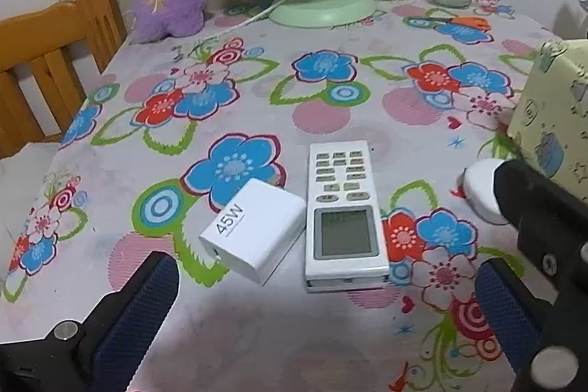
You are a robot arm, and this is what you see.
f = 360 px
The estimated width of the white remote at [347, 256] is 4cm.
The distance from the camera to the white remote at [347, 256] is 18cm.
